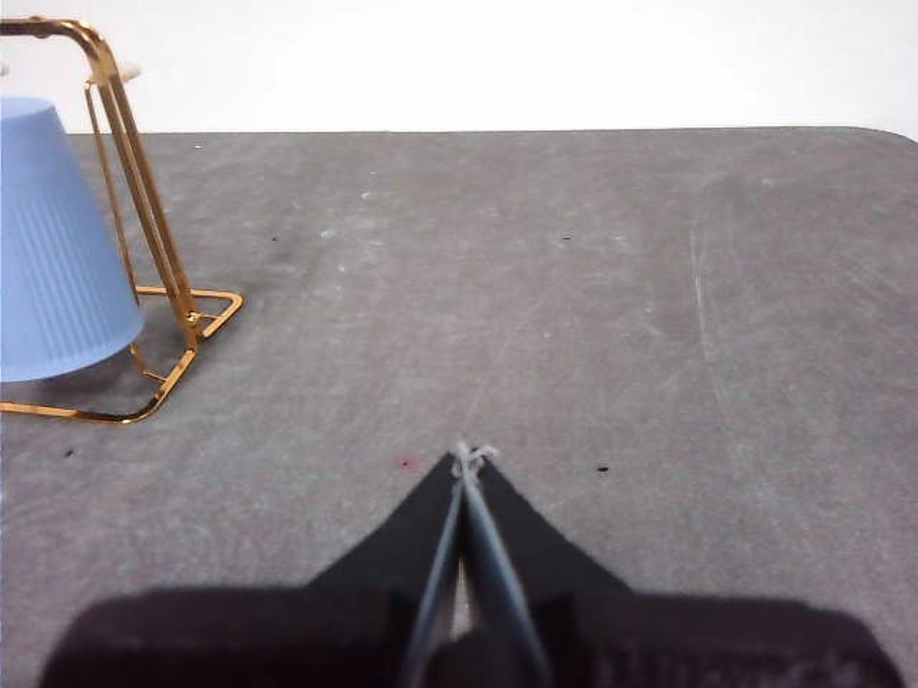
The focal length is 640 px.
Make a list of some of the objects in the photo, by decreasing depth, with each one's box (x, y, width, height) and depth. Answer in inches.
gold metal rack: [0, 17, 242, 407], 11.5 in
blue plastic cup: [0, 96, 143, 285], 11.0 in

